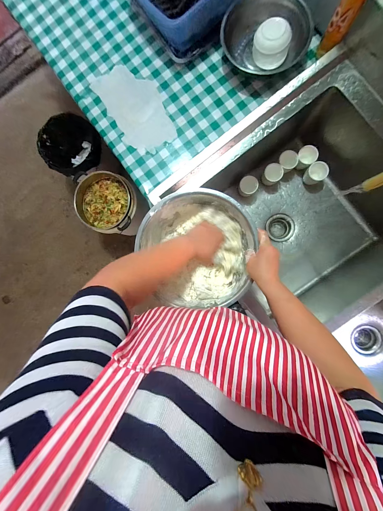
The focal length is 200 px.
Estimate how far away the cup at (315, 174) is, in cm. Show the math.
Edges: (303, 173), (328, 173)
Real size ~ 9.3 cm
Apparent size = 328 - 303 = 25 px
Distance = focal length * real size / apparent size = 200 * 9.3 / 25 = 74.4 cm
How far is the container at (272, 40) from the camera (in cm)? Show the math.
Edges: (271, 17), (271, 70)
Real size ~ 15.0 cm
Apparent size = 70 - 17 = 53 px
Distance = focal length * real size / apparent size = 200 * 15.0 / 53 = 56.6 cm
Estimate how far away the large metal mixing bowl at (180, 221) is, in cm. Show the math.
Edges: (133, 246), (258, 246)
Real size ~ 31.3 cm
Apparent size = 258 - 133 = 125 px
Distance = focal length * real size / apparent size = 200 * 31.3 / 125 = 50.1 cm
